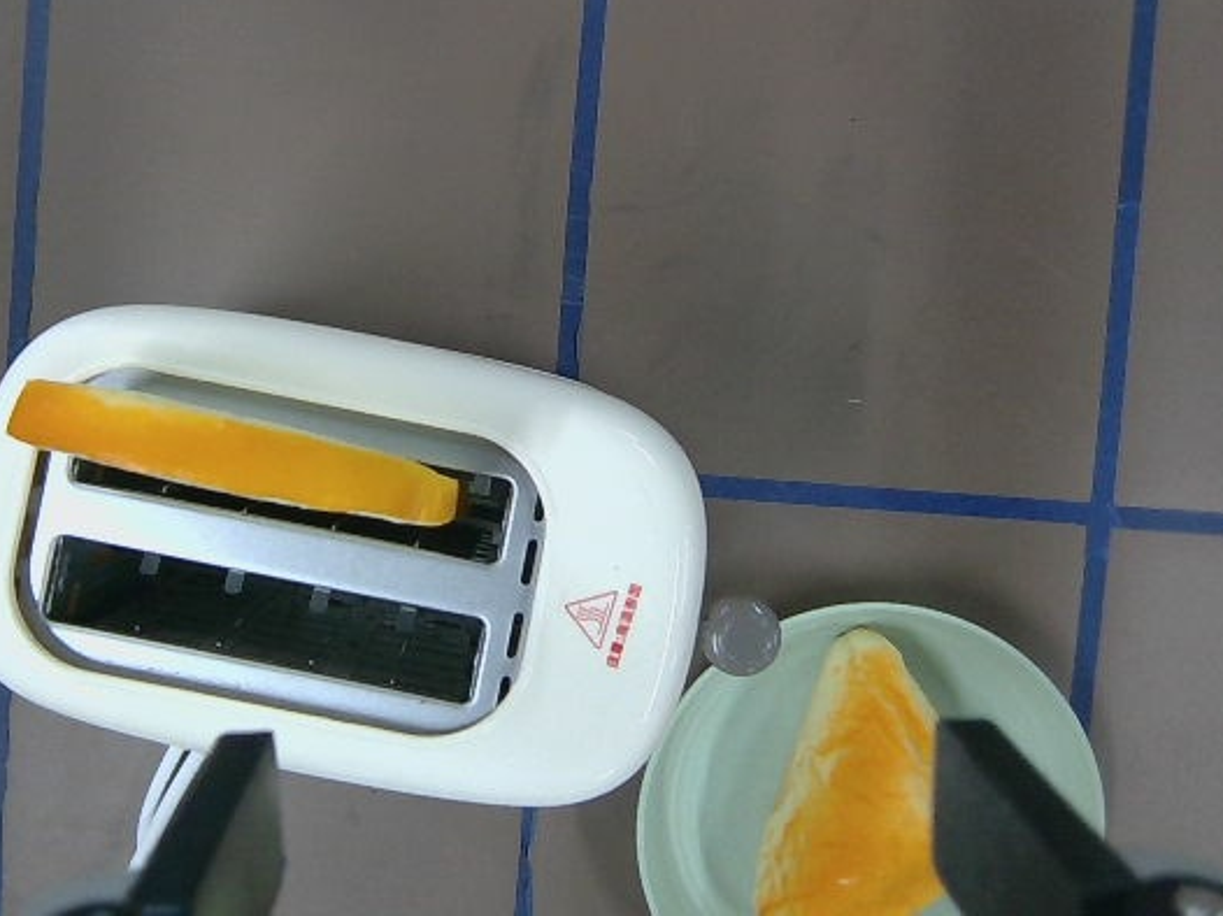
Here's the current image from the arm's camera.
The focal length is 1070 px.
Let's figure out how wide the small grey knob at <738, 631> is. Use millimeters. approx. 24 millimeters
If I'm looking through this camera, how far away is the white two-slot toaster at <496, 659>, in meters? approx. 0.315 meters
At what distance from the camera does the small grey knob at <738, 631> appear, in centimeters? approx. 32.6 centimeters
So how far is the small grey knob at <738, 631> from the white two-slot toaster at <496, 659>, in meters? approx. 0.074 meters
